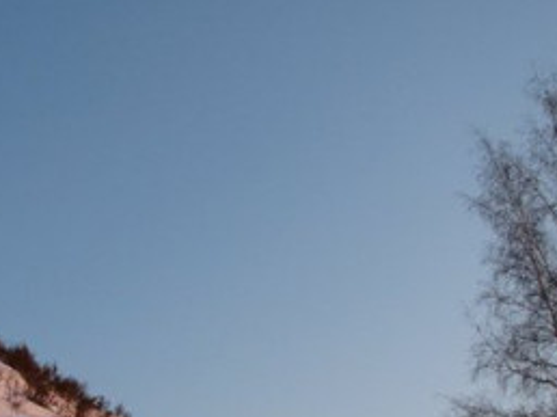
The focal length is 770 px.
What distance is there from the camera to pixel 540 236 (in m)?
13.6

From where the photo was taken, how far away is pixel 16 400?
29.6ft

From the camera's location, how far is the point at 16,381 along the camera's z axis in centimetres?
1009

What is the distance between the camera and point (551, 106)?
15.0 metres

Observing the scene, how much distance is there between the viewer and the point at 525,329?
42.3 feet

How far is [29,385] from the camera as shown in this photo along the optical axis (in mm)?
10314
